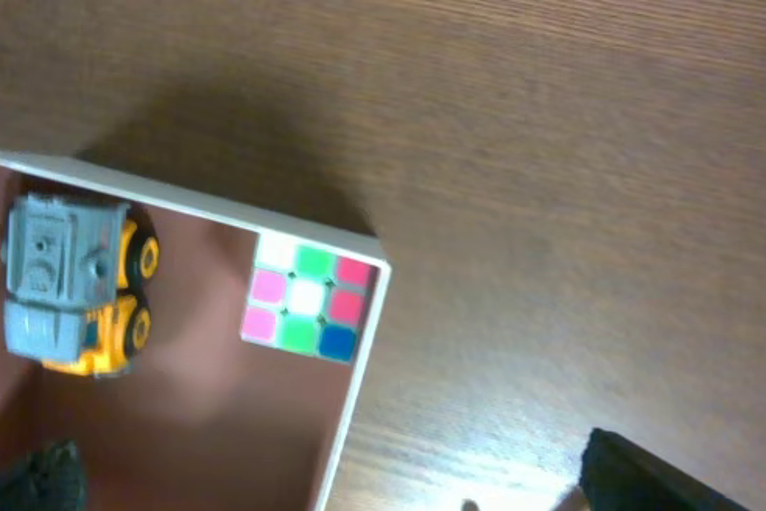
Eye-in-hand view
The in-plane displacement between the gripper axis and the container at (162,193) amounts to 78 millimeters left and 7 millimeters up.
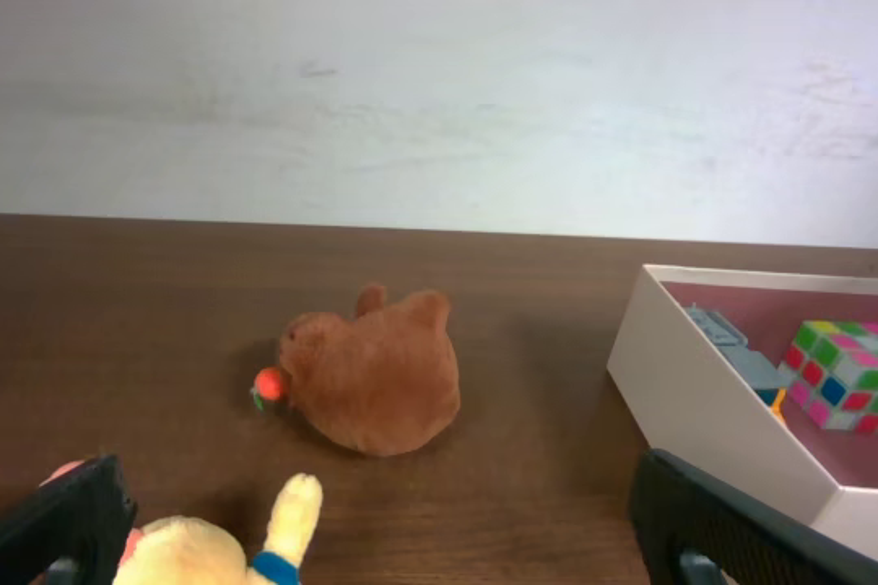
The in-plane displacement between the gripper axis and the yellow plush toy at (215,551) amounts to 65 millimeters left and 108 millimeters down.
